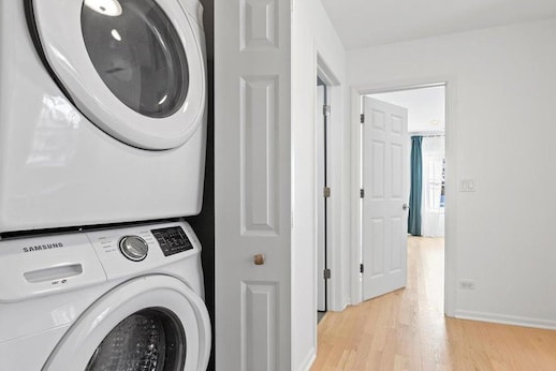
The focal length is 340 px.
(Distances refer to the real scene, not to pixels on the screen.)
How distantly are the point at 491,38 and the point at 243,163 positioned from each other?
273cm

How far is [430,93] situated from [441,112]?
1.23 m

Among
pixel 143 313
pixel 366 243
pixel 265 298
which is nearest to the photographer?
pixel 143 313

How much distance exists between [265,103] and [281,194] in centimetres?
31

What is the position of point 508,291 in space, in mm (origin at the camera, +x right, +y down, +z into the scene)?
(1894, 869, 2652)

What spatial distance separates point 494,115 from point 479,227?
3.12 ft

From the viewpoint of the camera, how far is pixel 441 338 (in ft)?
7.80

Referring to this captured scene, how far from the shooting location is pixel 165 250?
979 mm

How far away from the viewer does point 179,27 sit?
41.4 inches

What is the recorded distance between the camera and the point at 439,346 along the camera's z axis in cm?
224

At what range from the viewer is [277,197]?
1153mm

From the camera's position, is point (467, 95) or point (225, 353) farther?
point (467, 95)

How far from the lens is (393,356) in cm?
211

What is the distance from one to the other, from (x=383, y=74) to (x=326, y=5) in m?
0.92

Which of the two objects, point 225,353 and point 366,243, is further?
point 366,243

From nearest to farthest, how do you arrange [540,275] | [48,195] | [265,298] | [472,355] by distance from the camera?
[48,195]
[265,298]
[472,355]
[540,275]

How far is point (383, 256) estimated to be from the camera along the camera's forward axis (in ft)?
11.2

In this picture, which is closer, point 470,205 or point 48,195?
point 48,195

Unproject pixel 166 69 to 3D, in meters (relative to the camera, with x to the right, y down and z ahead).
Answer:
(-0.33, -0.35, 1.03)

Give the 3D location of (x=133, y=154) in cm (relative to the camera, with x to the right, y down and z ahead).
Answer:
(-36, -8, 88)

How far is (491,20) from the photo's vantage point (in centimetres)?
263

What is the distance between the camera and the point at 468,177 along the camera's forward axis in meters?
2.80

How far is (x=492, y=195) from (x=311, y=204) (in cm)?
162
